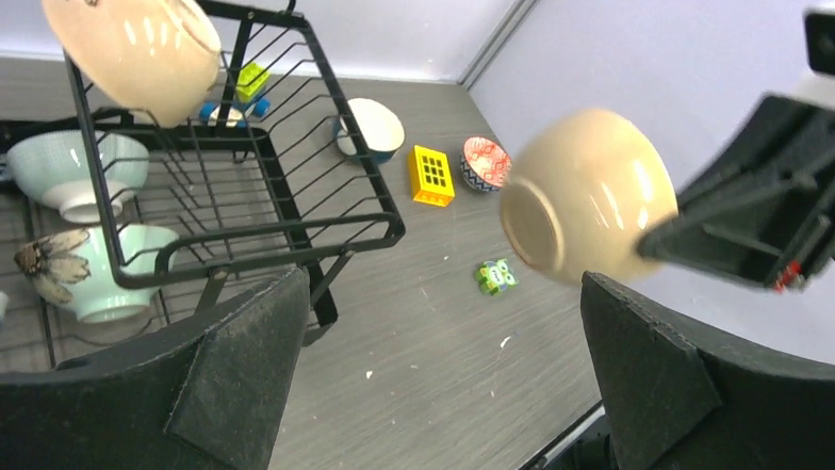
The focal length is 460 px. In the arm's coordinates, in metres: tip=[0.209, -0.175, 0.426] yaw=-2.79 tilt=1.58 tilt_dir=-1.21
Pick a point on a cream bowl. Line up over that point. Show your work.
Cream bowl: pixel (133, 28)
Going straight down, the gripper lands: below the picture
Error right in the picture ≈ -0.166 m
Error up in the picture ≈ 0.203 m
Picture right, in the arm's axes = (cos(yaw), sin(yaw)) = (cos(-2.79), sin(-2.79)) = (-0.939, -0.344)
Picture up, in the arm's axes = (-sin(yaw), cos(yaw)) = (0.344, -0.939)
Move = error right × picture right + error up × picture up = -0.166 × (-0.939, -0.344) + 0.203 × (0.344, -0.939) = (0.226, -0.134) m
New position = tip + move = (0.209, -0.175) + (0.226, -0.134) = (0.435, -0.309) m
Length of the move = √(0.226² + (-0.134)²) = 0.263 m
Already lined up (within 0.02 m)? 0.263 ≥ 0.02, so no
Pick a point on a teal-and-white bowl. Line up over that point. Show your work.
Teal-and-white bowl: pixel (61, 261)
Going straight down, the gripper lands: below the picture
Error right in the picture ≈ -0.177 m
Error up in the picture ≈ 0.129 m
Picture right, in the arm's axes = (cos(yaw), sin(yaw)) = (cos(-2.79), sin(-2.79)) = (-0.939, -0.344)
Picture up, in the arm's axes = (-sin(yaw), cos(yaw)) = (0.344, -0.939)
Move = error right × picture right + error up × picture up = -0.177 × (-0.939, -0.344) + 0.129 × (0.344, -0.939) = (0.211, -0.060) m
New position = tip + move = (0.209, -0.175) + (0.211, -0.060) = (0.420, -0.235) m
Length of the move = √(0.211² + (-0.060)²) = 0.219 m
Already lined up (within 0.02 m)? 0.219 ≥ 0.02, so no
